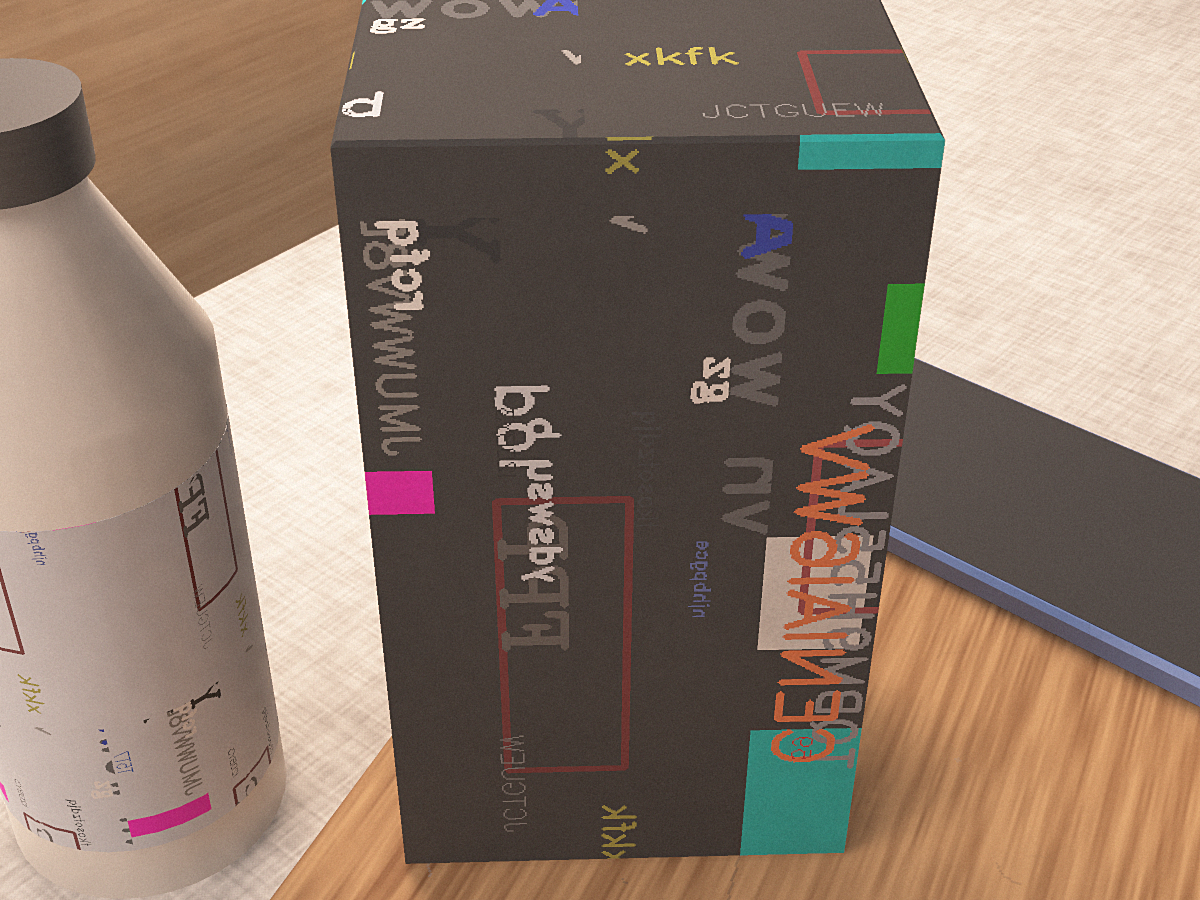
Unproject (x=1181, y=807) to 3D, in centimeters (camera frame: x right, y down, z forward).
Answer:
(12.8, 7.8, 35.6)

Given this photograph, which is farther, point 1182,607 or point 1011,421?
point 1011,421

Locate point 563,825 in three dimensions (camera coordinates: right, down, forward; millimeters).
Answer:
(-8, 78, 337)

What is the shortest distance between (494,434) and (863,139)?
0.259 ft

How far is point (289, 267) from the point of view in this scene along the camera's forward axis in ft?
1.797

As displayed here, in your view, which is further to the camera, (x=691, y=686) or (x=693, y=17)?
(x=691, y=686)

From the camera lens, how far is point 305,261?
1.807ft

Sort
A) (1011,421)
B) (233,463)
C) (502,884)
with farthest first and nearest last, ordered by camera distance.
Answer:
(1011,421) > (502,884) > (233,463)

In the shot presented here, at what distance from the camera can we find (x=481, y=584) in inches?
11.66

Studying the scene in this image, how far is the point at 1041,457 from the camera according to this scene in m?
0.445

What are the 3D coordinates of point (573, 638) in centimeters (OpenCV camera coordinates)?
(-0.5, 3.5, 30.5)

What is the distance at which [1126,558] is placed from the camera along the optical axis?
1.348ft

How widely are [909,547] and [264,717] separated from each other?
171mm

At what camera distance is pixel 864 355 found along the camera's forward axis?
26.9cm

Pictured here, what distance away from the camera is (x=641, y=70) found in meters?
0.265

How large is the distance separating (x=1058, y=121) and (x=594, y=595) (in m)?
0.417

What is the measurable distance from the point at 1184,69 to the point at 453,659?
0.504 metres

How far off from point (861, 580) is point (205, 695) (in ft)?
0.424

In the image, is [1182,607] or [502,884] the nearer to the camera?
[502,884]

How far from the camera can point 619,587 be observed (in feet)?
0.977

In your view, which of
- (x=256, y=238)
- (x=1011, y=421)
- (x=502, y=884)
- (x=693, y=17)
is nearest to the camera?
(x=693, y=17)

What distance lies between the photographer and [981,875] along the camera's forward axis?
1.120ft

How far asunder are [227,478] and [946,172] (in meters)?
0.375
